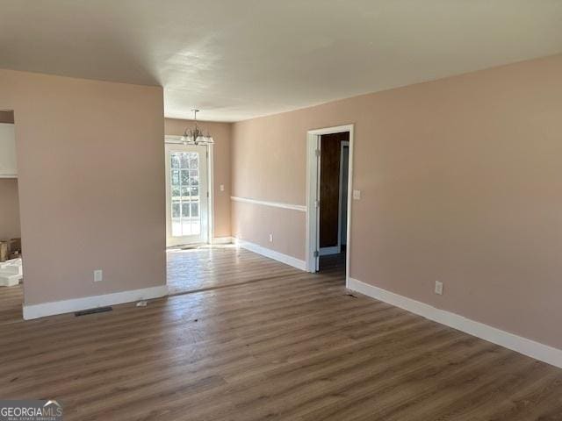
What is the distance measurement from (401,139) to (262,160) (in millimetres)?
3042

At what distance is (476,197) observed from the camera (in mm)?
3449

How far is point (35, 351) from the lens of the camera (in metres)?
3.12

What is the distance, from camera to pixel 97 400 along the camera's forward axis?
8.05 feet

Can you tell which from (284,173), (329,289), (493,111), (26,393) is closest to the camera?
(26,393)

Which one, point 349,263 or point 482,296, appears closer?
point 482,296

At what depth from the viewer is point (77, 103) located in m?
3.86

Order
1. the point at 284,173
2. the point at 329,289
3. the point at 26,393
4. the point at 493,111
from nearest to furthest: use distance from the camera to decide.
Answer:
the point at 26,393
the point at 493,111
the point at 329,289
the point at 284,173

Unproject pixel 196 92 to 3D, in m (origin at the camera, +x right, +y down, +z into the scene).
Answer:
(-0.99, -1.38, 4.49)

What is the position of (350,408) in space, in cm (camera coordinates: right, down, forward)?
(44, 125, 241)

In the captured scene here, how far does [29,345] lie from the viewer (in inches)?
127

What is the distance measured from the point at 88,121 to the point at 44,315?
200 centimetres

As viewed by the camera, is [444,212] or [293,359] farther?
[444,212]

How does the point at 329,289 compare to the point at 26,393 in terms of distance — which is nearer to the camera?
the point at 26,393

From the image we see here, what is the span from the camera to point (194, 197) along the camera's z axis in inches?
296

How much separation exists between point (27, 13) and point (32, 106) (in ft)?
5.53

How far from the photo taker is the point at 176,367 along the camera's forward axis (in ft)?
9.42

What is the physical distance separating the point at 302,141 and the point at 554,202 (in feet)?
11.1

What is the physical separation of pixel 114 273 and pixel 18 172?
1.36 metres

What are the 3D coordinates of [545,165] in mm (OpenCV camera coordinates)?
(2061, -352, 2982)

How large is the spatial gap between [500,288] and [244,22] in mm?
2966

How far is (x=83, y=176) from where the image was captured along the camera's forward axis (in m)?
3.94

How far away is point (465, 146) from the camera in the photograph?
11.5 ft
